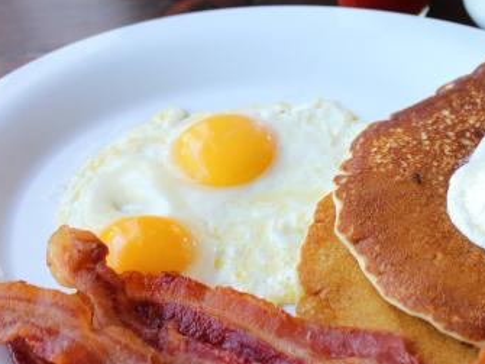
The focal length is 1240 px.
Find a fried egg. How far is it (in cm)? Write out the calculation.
Position in the image: (213, 192)
Edges: (60, 221), (346, 154)
Size in the image = √((346 − 60)² + (221 − 154)²) = 294 px
True size ≈ 11.0 cm
Depth = focal length × true size / size in the image = 1240 × 11.0 / 294 = 46.4 cm
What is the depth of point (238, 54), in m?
0.521
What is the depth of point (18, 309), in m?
0.395
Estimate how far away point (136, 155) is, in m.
0.475
